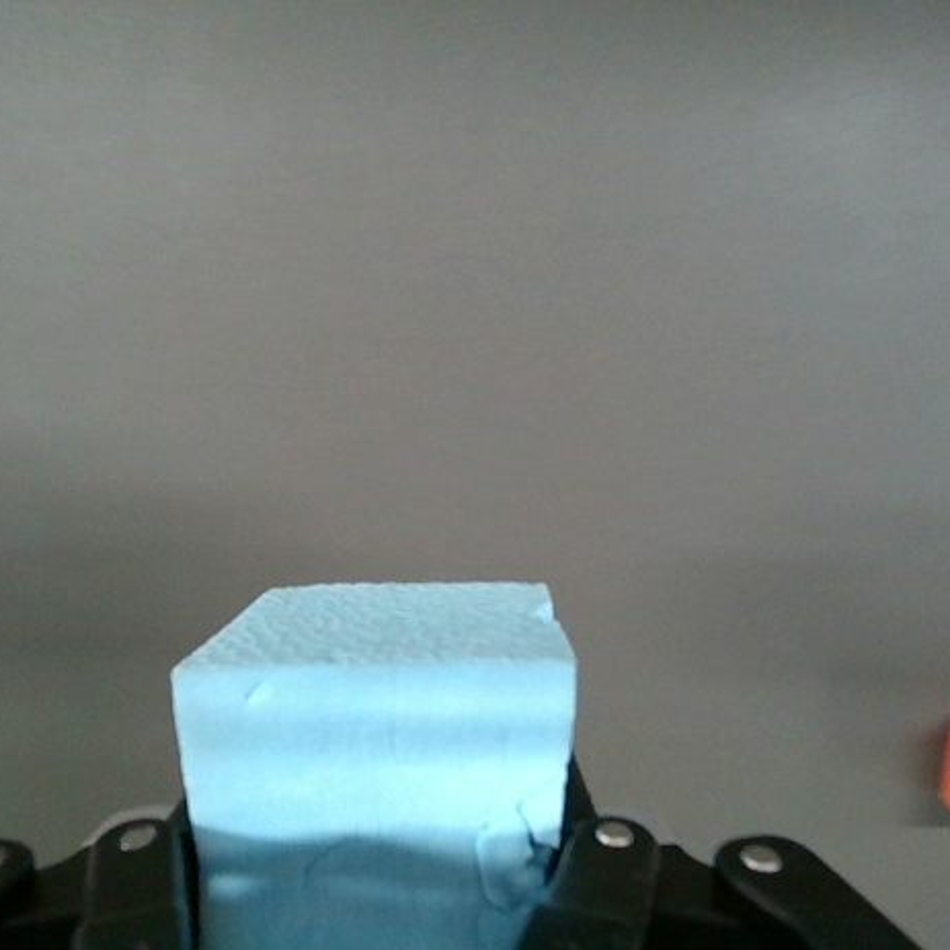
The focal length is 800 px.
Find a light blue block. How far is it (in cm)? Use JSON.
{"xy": [376, 733], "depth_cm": 12.9}
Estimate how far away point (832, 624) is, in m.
0.49
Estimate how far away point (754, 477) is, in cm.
46.9
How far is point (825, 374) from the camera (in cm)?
45.2
